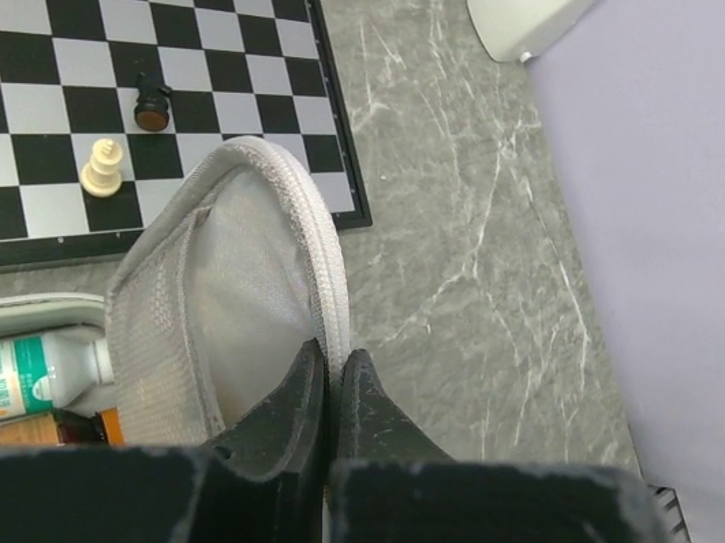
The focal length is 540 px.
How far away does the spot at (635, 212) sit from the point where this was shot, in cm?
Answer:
roughly 63.7 cm
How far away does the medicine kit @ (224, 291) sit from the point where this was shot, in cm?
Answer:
roughly 19.4 cm
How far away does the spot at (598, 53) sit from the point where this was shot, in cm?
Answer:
roughly 64.1 cm
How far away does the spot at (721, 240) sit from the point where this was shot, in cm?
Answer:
roughly 56.5 cm
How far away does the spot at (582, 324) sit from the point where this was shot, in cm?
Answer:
roughly 63.7 cm
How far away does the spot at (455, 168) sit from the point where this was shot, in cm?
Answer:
roughly 58.1 cm
